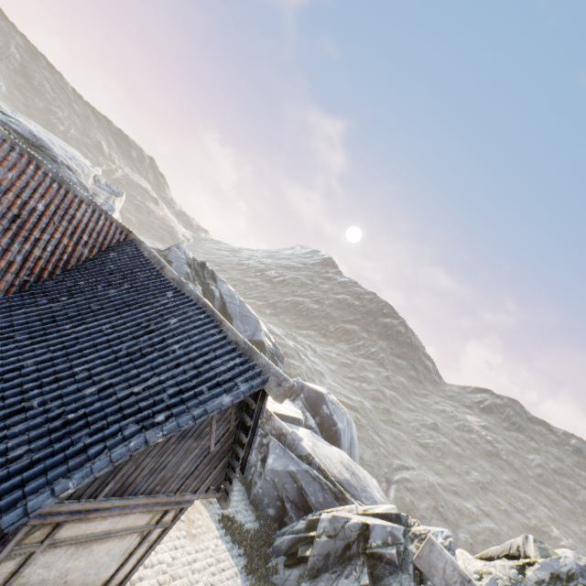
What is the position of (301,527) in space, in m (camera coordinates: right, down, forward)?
(0.35, 9.57, 11.94)

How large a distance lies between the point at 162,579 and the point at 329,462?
1344cm

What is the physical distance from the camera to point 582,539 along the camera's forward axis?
53750mm

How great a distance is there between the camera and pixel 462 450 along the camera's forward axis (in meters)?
60.6

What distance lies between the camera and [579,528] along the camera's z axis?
2232 inches

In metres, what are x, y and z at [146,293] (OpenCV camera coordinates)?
(-3.38, 0.01, 6.74)

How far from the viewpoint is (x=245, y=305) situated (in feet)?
85.7

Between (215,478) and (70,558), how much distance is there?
2483mm

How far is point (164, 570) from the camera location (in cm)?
772

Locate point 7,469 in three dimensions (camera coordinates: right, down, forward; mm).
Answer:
(-3245, 2006, 3334)

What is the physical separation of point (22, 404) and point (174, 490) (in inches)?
115

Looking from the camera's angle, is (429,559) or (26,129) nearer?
(429,559)

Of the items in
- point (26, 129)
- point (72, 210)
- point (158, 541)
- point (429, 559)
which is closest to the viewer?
point (429, 559)

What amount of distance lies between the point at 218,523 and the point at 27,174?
1243 centimetres

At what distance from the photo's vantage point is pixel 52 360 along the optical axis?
4816 millimetres

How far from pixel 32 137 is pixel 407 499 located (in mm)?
48795

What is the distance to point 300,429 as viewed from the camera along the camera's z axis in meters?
20.4

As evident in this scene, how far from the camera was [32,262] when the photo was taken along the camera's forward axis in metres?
6.70

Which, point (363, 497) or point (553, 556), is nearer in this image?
point (553, 556)

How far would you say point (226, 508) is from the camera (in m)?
6.50

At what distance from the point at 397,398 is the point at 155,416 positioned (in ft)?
247

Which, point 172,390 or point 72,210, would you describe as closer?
point 172,390

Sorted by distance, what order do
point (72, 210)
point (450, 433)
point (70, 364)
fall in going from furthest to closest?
point (450, 433)
point (72, 210)
point (70, 364)
